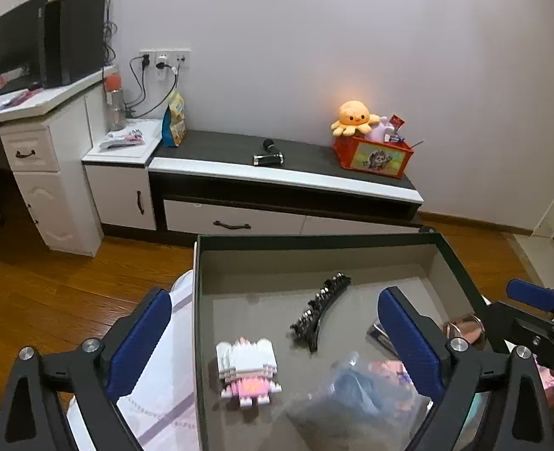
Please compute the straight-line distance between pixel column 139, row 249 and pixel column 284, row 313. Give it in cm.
Approx. 108.5 cm.

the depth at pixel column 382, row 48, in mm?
Approx. 943 mm.

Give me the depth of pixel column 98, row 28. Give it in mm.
Approx. 666 mm.

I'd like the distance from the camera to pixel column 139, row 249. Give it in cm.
Approx. 110.7 cm.

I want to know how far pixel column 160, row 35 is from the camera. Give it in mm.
Approx. 842 mm.

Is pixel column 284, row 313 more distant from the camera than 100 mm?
Yep.

